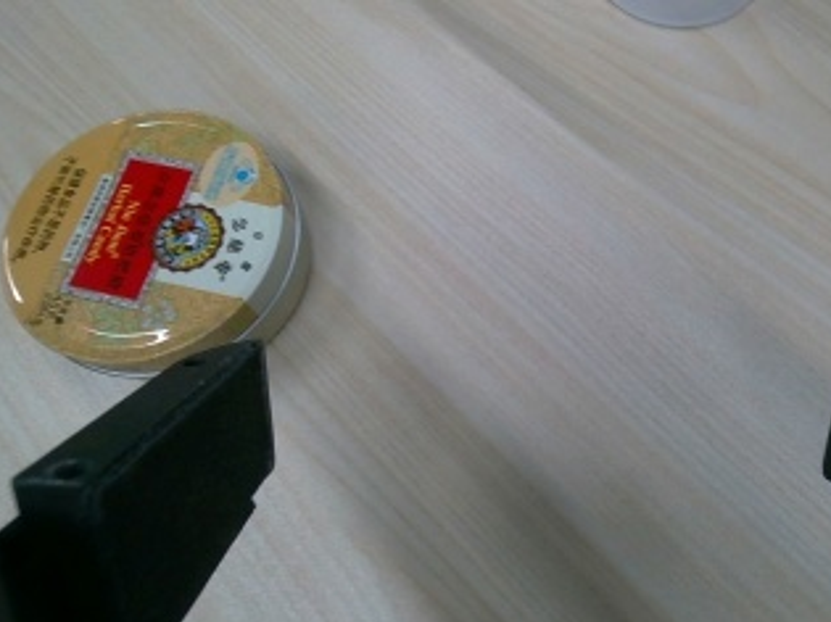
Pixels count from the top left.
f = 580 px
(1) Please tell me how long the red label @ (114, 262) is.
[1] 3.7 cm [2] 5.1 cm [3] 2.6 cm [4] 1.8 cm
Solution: [1]
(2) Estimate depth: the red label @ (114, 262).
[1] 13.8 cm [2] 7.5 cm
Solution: [1]
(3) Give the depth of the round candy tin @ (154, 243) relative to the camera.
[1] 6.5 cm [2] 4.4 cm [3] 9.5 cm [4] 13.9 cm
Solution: [4]
